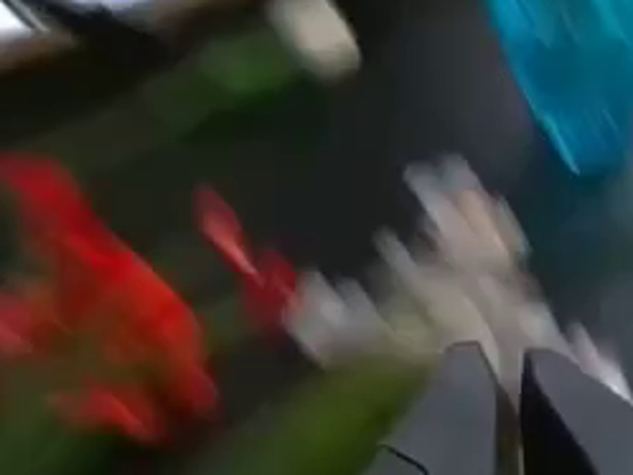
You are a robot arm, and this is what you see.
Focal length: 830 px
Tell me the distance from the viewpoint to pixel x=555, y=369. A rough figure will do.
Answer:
From the viewpoint of this photo, pixel x=555, y=369 is 9 cm away.
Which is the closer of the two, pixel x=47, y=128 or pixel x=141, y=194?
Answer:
For pixel x=47, y=128 versus pixel x=141, y=194, closer to the camera is pixel x=141, y=194.
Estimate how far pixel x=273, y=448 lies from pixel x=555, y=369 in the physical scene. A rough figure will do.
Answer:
Measured in 3D, the distance from pixel x=555, y=369 to pixel x=273, y=448 is 25 cm.
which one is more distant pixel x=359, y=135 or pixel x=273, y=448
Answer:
Of pixel x=359, y=135 and pixel x=273, y=448, the more remote from the camera is pixel x=359, y=135.
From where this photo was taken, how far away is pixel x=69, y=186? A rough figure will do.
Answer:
From the viewpoint of this photo, pixel x=69, y=186 is 51 cm away.
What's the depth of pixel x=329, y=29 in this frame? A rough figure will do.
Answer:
The camera depth at pixel x=329, y=29 is 56 cm.
